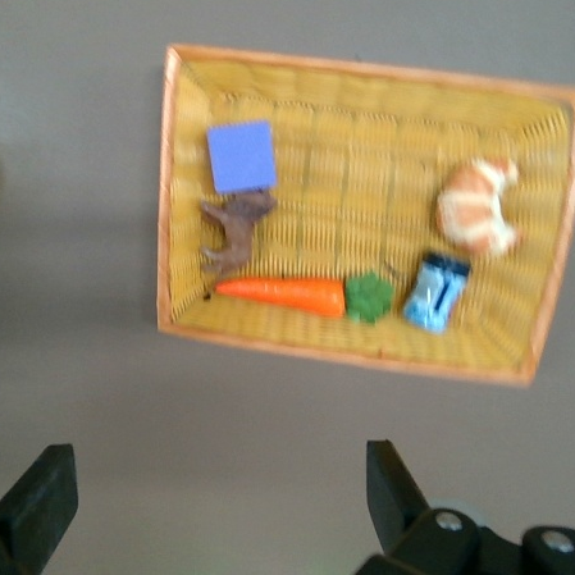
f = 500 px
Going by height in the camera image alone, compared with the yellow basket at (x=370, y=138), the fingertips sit lower.
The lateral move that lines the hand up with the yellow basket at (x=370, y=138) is 14 centimetres right.
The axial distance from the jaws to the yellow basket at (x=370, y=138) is 37 centimetres.
